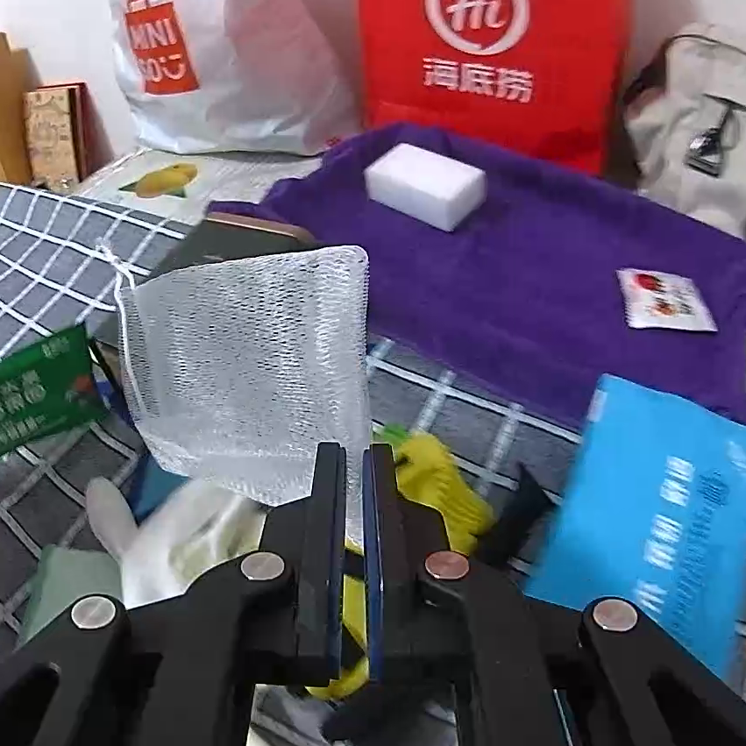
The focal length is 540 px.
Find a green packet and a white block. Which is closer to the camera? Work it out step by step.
Green packet: at (42, 391), depth ≈ 23.8 cm
White block: at (427, 185), depth ≈ 39.2 cm
Compare the depths: 23.8 < 39.2
Closer to the camera: green packet
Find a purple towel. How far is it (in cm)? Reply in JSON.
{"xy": [515, 300], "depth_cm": 34.2}
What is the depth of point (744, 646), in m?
0.168
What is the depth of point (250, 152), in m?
0.507
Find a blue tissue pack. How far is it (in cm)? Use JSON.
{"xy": [650, 526], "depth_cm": 17.0}
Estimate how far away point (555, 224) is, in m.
0.401
